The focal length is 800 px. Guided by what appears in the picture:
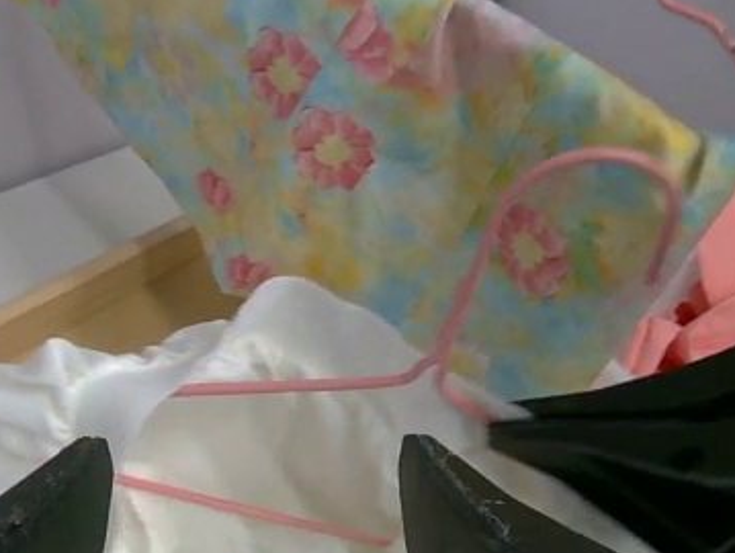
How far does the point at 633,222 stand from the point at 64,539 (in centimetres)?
32.5

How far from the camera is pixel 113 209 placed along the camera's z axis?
714mm

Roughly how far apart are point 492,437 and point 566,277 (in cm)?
14.7

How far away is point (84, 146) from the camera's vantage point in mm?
738

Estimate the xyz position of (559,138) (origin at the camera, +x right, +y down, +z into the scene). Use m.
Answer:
(0.086, -0.062, 0.388)

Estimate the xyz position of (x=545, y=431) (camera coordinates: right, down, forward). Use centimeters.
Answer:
(5.8, 5.1, 27.2)

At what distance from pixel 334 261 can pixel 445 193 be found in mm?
77

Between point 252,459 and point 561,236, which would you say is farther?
point 561,236

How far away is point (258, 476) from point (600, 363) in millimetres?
206

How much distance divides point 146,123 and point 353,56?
167mm

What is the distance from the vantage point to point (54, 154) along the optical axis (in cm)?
72.0

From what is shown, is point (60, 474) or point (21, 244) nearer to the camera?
point (60, 474)

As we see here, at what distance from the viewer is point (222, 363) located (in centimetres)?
30.4

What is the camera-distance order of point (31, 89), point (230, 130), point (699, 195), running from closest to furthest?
point (699, 195), point (230, 130), point (31, 89)

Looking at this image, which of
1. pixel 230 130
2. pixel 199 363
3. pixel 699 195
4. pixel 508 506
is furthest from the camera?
pixel 230 130

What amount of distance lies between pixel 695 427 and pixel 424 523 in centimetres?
13.4

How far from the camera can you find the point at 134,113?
0.507 metres

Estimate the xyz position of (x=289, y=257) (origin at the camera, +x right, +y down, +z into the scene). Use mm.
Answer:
(-47, -12, 477)

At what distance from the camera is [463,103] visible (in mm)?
406

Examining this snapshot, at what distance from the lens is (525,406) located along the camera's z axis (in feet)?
0.943

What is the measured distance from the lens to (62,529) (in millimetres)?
107

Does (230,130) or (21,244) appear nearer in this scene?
(230,130)

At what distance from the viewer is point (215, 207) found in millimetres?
491
